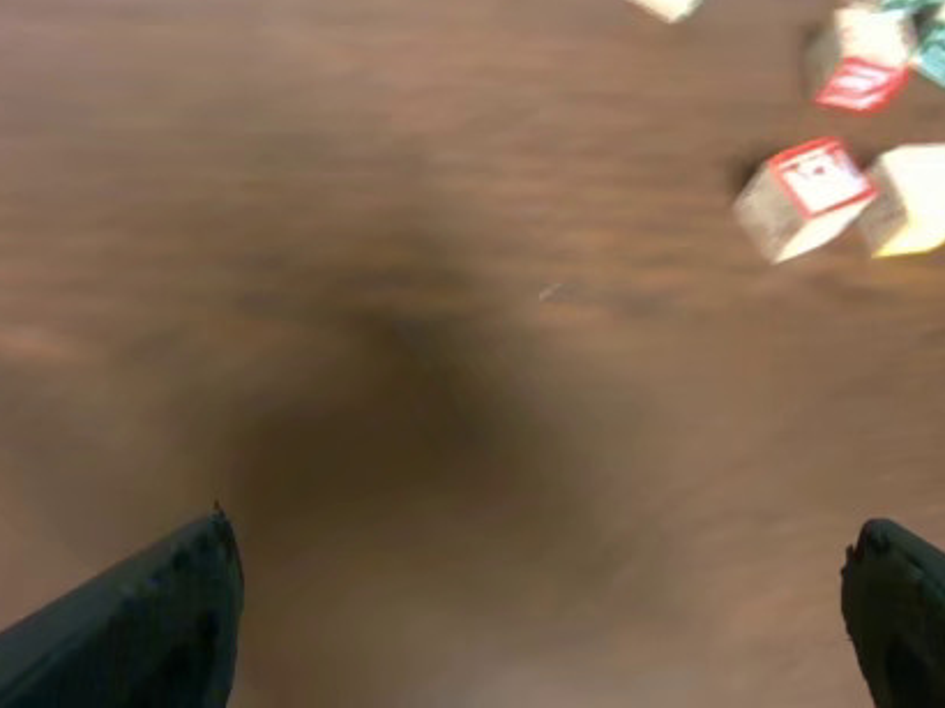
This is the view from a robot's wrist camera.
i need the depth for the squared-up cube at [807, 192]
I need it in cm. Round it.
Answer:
27 centimetres
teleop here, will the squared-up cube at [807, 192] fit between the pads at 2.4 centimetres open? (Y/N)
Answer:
N
